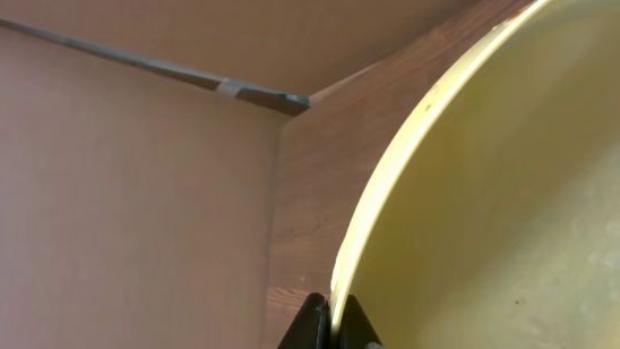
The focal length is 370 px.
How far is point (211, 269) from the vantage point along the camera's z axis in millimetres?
790

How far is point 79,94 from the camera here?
0.739m

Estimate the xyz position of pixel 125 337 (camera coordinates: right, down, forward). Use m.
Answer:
(-0.349, 0.308, 0.706)

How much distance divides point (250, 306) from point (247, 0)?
1.991 ft

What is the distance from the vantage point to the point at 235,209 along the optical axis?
2.741 ft

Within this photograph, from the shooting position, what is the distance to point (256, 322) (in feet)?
2.658

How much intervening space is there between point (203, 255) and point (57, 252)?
255mm

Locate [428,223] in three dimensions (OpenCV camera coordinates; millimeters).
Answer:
(33, 14, 101)

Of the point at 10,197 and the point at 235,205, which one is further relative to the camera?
the point at 235,205

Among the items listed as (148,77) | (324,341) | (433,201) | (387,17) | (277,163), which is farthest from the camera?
(277,163)

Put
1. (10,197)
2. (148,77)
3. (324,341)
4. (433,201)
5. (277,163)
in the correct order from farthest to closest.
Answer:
(277,163), (148,77), (10,197), (433,201), (324,341)

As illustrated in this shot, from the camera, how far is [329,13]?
530 millimetres

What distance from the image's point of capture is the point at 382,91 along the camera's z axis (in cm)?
58.6

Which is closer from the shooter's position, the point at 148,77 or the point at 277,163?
the point at 148,77

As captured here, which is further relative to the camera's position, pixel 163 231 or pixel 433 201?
pixel 163 231

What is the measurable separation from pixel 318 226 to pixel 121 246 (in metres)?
0.385

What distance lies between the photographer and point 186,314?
75.6 centimetres

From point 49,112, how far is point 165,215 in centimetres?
28.3

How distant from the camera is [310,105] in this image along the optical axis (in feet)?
2.865

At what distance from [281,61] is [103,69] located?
36.8 cm

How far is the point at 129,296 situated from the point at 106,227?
0.458 ft

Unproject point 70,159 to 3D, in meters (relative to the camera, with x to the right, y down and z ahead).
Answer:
(-0.449, -0.028, 0.715)

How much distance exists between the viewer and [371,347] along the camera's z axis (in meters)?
0.065
